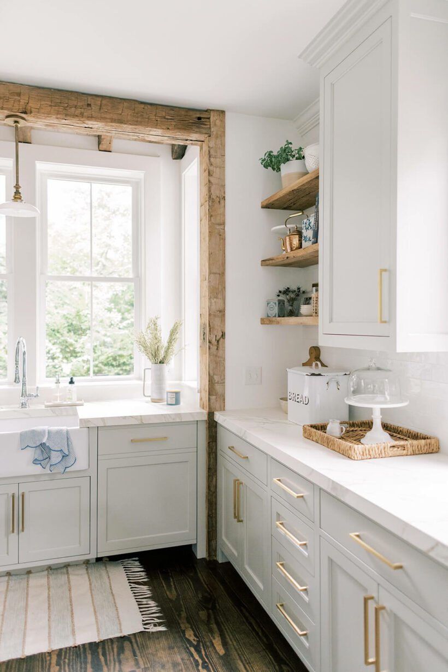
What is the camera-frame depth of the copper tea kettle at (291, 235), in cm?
262.3
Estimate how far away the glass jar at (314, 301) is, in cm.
249.8
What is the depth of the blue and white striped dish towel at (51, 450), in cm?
256.8
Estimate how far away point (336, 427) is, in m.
2.078
